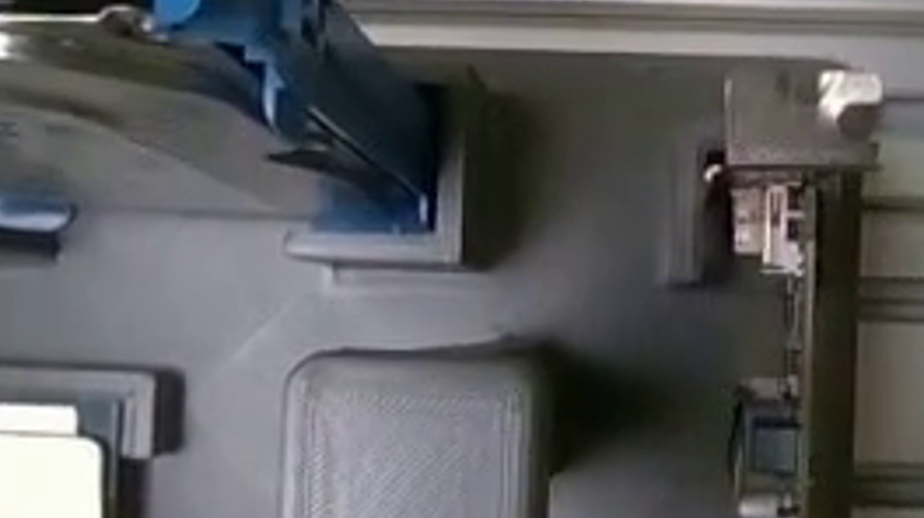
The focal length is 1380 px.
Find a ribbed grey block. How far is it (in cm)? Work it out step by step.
Pixel: (411, 449)
Edge pixels: (283, 480), (542, 488)
Apparent size = √((542 − 283)² + (488 − 480)²) = 259 px
True size ≈ 2.8 cm
Distance = focal length × true size ÷ apparent size = 1380 × 2.8 ÷ 259 = 14.9 cm
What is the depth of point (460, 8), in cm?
30.1
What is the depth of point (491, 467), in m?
0.150
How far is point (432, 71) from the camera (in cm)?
25.6
